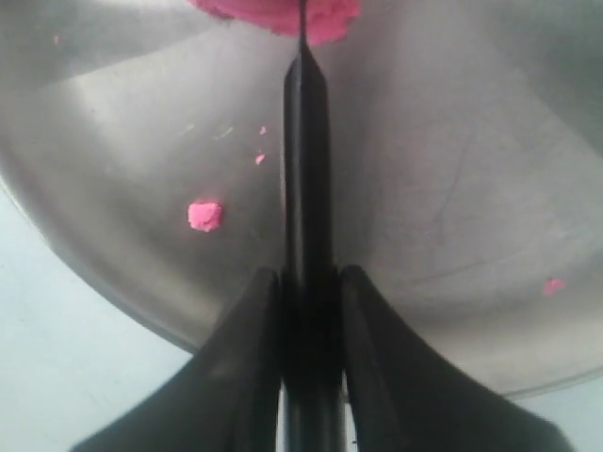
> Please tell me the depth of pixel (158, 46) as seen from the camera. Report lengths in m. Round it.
about 0.13 m
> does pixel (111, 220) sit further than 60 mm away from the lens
yes
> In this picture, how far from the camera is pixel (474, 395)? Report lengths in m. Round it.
about 0.07 m
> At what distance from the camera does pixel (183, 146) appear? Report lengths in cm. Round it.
about 13 cm
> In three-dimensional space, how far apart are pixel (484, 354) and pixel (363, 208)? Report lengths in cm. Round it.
about 5 cm
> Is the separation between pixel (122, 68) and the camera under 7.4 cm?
no
